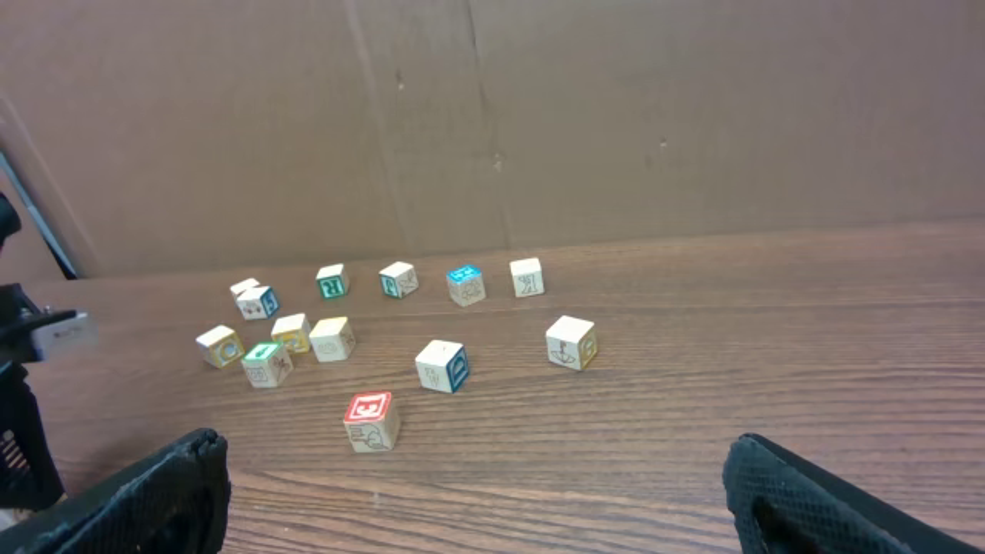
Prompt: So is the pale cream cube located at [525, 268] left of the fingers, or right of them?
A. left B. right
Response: B.

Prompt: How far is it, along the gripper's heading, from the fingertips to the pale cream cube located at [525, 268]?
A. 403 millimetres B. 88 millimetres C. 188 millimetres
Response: A.

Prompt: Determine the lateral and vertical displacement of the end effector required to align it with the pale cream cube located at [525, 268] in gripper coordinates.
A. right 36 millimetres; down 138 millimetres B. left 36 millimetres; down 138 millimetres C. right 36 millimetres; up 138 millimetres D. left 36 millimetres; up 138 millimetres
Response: A.

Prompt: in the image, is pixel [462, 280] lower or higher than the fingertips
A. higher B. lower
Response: A.

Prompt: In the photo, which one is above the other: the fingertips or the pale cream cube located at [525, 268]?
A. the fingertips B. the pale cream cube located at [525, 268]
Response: B.

